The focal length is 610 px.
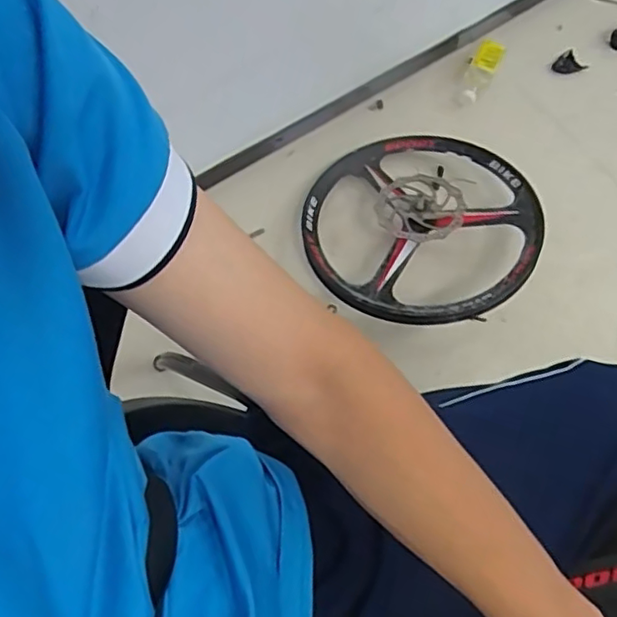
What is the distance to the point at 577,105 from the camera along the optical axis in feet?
4.227

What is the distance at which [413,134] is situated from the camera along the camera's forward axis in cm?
119.3

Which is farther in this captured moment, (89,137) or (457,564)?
(457,564)

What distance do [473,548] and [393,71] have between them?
3.638ft

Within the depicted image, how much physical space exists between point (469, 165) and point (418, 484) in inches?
37.29

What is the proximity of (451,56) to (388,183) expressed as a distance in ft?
1.326

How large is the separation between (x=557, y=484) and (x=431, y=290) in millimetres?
716

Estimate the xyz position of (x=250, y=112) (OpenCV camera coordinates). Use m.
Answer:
(-0.113, -0.383, 1.191)

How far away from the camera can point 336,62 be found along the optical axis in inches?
47.69

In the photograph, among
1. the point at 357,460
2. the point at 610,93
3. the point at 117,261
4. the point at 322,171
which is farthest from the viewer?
the point at 610,93

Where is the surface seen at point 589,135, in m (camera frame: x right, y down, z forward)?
(0.590, -0.364, 1.284)

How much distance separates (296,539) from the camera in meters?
0.437

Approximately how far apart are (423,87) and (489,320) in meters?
0.516

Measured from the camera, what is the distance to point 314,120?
1239 millimetres

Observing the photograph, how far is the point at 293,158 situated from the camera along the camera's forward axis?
120.9cm

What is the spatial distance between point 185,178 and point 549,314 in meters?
1.011

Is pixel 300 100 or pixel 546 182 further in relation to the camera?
pixel 546 182

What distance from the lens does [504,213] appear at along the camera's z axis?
1.061 metres

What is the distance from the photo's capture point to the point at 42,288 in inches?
9.35

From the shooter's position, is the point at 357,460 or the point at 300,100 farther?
the point at 300,100

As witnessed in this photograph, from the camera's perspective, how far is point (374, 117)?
4.169 feet

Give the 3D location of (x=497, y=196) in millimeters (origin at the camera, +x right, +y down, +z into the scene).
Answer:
(356, -211, 1151)

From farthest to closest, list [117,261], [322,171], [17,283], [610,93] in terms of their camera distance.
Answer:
[610,93] > [322,171] > [117,261] > [17,283]
